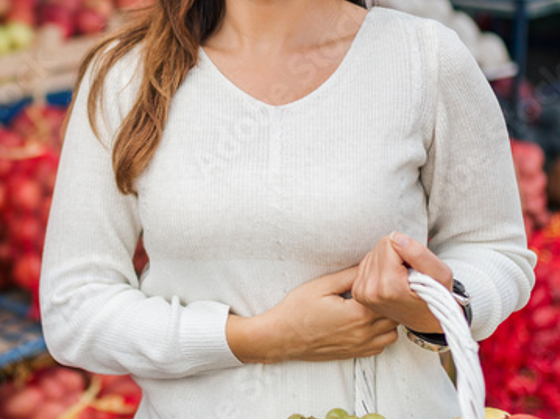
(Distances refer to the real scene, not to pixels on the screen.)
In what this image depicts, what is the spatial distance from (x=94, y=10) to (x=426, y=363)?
3553mm

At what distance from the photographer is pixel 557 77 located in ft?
26.5

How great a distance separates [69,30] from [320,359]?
3.43 meters

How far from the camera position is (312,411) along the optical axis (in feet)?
5.59

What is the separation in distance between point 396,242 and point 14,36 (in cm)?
342

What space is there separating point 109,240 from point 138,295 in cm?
9

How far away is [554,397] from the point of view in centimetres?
393

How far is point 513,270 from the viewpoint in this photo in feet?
5.81

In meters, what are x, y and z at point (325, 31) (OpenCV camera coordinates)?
(0.07, -0.26, 1.75)

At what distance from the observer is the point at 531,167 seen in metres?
5.37

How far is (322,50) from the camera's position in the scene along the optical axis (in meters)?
1.74

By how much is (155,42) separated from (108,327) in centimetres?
43

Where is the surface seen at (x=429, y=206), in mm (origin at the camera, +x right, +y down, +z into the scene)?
(218, -6, 1791)

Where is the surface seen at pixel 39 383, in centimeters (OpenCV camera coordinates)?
(-72, 53, 351)

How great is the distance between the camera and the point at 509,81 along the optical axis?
6.30m

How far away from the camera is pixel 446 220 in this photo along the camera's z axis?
1791mm

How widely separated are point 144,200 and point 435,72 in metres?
0.45

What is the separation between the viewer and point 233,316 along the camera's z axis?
168 centimetres
